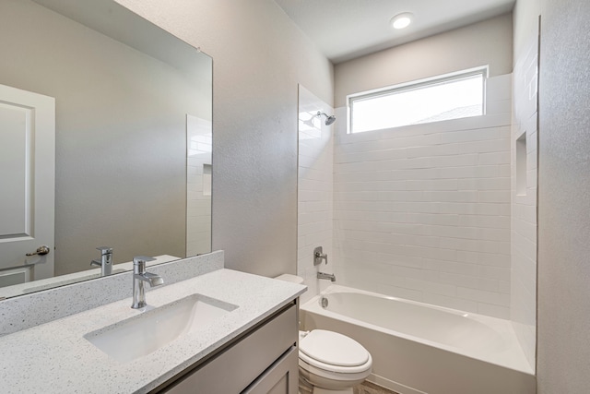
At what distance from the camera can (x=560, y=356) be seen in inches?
39.8

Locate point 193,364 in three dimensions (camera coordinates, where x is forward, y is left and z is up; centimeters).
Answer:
(67, 26, -43)

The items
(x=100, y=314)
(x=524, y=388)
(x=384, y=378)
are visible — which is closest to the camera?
(x=100, y=314)

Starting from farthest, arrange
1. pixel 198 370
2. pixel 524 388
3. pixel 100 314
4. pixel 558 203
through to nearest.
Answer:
pixel 524 388
pixel 558 203
pixel 100 314
pixel 198 370

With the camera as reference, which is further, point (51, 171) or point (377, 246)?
point (377, 246)

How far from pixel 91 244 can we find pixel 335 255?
2204 mm

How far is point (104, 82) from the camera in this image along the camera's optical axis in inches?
40.4

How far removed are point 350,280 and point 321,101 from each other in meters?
1.85

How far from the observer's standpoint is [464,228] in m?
2.19

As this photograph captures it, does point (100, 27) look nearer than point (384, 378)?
Yes

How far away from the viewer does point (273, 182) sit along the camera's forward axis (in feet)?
6.27

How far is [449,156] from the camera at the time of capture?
2234 mm

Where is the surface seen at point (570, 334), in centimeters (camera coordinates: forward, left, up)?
(91, -97, -48)

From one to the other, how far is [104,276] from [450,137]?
2.56 m

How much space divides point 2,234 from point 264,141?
4.36 feet

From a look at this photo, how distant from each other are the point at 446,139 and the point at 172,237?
2.27 meters

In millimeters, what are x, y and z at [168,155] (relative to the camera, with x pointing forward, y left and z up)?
(1279, 630, 206)

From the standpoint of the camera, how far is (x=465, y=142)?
2.18m

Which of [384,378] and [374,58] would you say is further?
[374,58]

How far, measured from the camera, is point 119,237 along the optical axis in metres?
1.07

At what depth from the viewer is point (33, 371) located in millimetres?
572

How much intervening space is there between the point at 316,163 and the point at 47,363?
216cm

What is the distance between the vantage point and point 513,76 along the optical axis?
6.48ft
